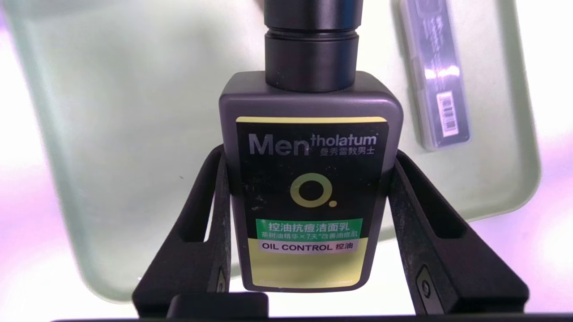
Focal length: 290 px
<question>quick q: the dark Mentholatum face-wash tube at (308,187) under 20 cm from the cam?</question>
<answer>yes</answer>
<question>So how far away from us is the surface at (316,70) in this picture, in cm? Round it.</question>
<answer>roughly 10 cm</answer>
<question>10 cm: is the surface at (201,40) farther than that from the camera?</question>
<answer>yes</answer>
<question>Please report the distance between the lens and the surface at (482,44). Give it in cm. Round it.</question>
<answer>roughly 25 cm</answer>
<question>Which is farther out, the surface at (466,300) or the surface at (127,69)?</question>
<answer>the surface at (127,69)</answer>
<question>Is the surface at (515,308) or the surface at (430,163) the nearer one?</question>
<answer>the surface at (515,308)</answer>
